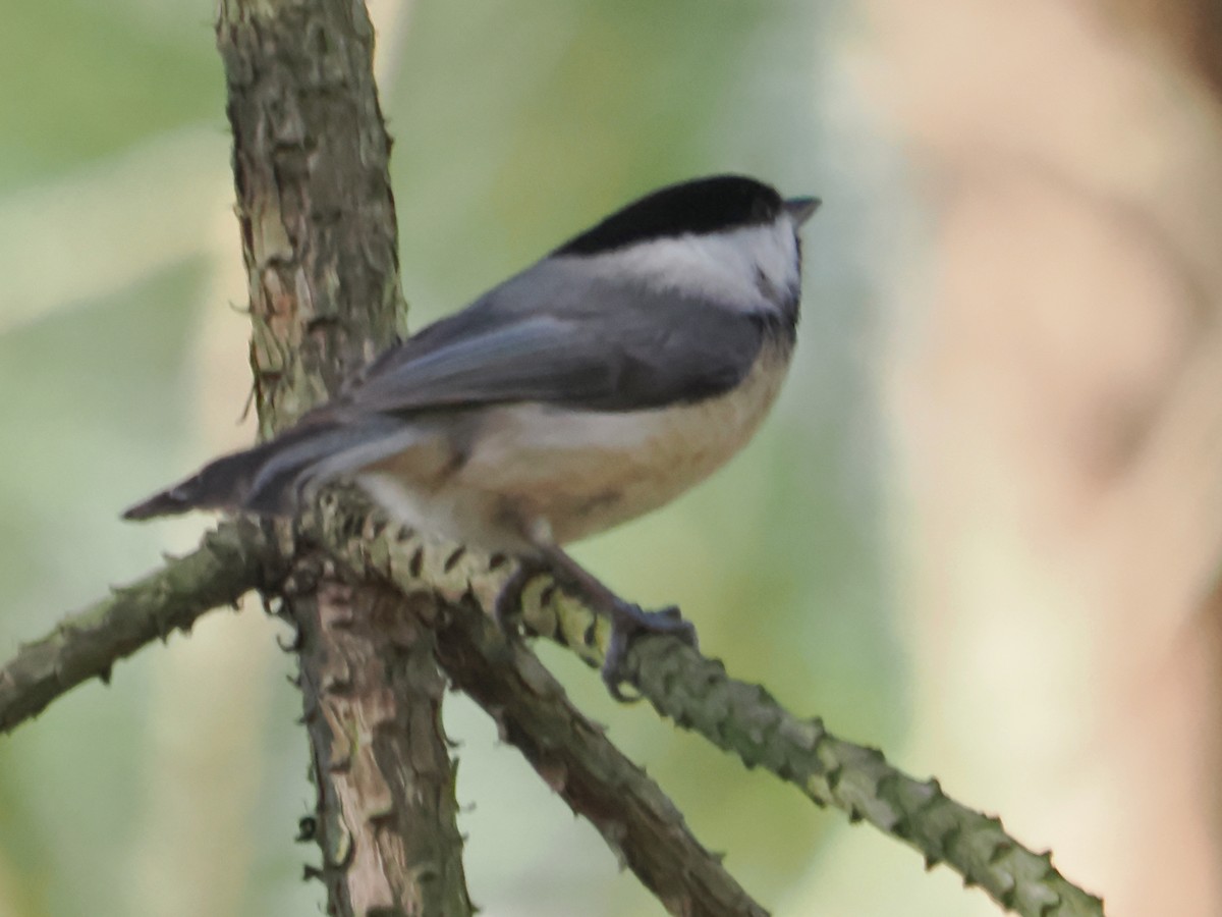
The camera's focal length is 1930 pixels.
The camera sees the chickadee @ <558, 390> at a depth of 0.289 m.
